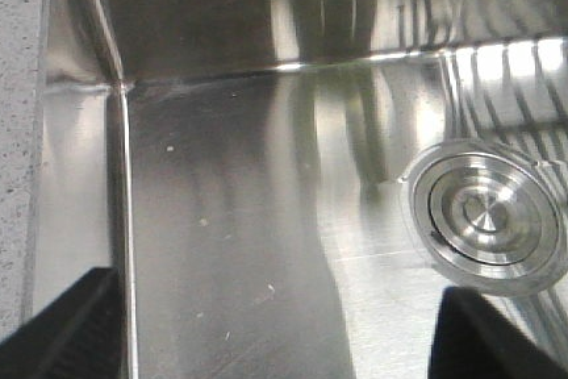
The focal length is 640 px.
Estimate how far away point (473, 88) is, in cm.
56.9
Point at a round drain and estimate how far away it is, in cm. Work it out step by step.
Pixel: (488, 219)
Opposite edges: (458, 141), (515, 294)
Span in pixels = sqrt((515 - 458)**2 + (294 - 141)**2) = 163 px
True span ~ 12.9 cm
Depth = focal length * true span / span in pixels = 640 * 12.9 / 163 = 50.7 cm
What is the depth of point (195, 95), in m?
0.545
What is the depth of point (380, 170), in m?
0.521
